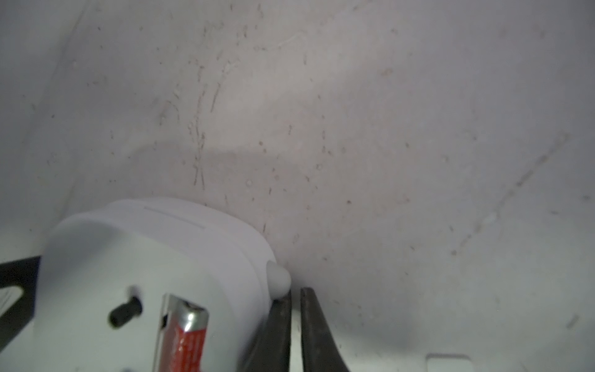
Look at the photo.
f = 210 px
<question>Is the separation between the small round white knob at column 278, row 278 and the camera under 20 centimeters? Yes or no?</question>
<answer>Yes</answer>
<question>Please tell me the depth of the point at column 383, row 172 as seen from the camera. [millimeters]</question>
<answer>87 millimeters</answer>
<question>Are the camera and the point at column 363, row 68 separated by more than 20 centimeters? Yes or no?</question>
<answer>No</answer>
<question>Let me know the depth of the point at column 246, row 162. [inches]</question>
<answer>4.0 inches</answer>
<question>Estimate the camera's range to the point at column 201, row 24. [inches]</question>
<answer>4.0 inches</answer>
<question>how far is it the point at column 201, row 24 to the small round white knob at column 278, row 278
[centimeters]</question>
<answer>11.7 centimeters</answer>
